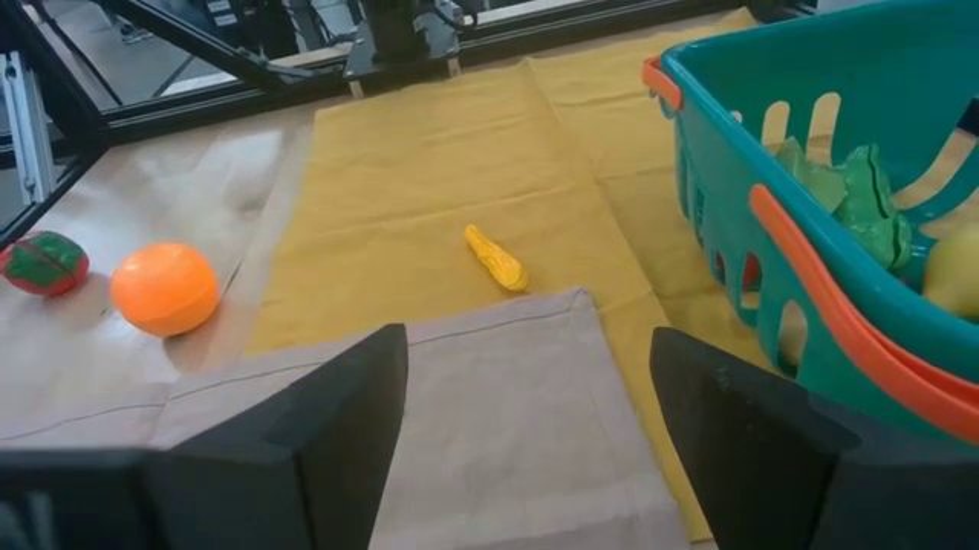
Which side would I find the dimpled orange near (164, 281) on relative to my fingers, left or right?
Left
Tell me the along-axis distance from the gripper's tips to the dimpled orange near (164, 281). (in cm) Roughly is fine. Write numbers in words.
Sixteen centimetres
